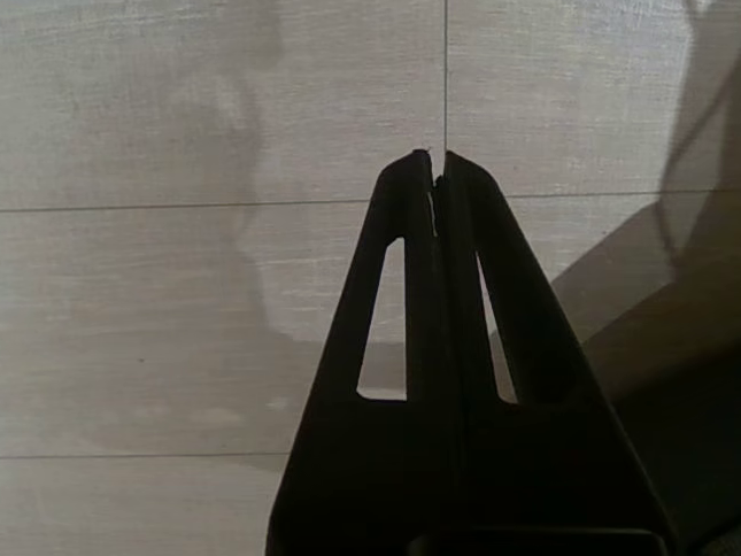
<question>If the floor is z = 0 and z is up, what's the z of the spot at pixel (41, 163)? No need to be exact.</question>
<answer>~0.00 meters</answer>
